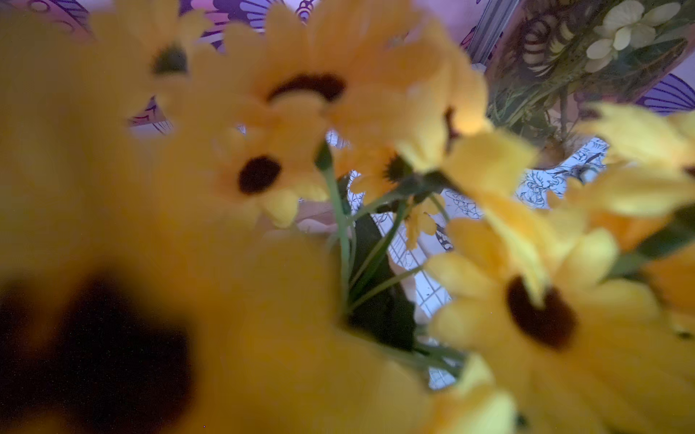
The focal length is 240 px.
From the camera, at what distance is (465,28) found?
443 millimetres

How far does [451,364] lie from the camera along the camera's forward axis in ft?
0.291

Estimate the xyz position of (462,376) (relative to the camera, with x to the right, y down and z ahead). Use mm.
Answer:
(37, 45, 72)

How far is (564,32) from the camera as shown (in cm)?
22.6

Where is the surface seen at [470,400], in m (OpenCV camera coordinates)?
(0.034, 0.045, 0.061)

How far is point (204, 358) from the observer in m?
0.058

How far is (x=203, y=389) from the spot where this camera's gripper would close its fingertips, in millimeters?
51

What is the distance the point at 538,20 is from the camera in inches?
9.56

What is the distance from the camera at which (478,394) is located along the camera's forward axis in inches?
2.45

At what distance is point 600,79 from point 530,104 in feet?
0.180

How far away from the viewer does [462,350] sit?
0.077 metres

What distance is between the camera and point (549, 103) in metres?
0.264

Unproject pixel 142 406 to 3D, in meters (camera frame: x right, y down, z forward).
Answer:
(-0.045, 0.043, 0.057)

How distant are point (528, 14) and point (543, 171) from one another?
16.8 centimetres

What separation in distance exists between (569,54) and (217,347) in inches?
13.72

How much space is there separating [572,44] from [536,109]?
0.203 ft

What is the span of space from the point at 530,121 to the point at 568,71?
5.5cm

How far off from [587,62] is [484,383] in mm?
304

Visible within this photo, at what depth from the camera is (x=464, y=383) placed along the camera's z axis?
0.064 meters

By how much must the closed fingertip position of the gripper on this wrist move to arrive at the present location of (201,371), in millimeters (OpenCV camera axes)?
(-32, -15, -37)
